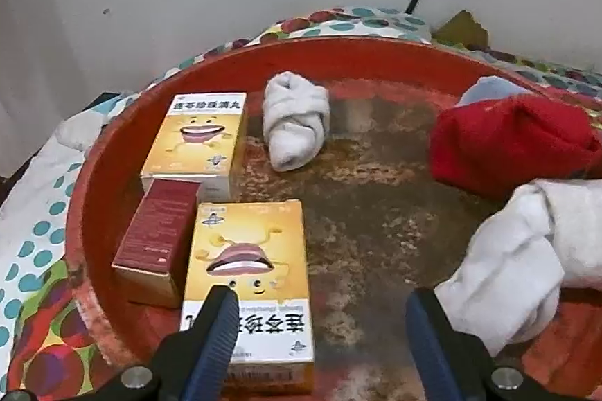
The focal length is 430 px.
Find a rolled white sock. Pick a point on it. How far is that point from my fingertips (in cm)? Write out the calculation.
Where the fingertips would meet: pixel (319, 292), depth ≈ 13.1 cm
Rolled white sock: pixel (294, 127), depth ≈ 25.4 cm
Ahead = object depth − fingertip depth = 25.4 − 13.1 = 12.3 cm
Right of the fingertips ≈ -1.5 cm
Down from the fingertips ≈ -6.7 cm
Straight-line distance = √(ahead² + right² + down²) = √(12.3² + (-1.5)² + (-6.7)²) = 14.1 cm
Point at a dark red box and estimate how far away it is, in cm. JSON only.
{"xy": [154, 239], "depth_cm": 18.0}
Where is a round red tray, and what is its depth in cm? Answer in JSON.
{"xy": [99, 181], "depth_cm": 20.8}
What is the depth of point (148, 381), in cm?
7.2
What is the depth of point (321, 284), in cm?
20.1
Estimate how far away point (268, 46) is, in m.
0.32
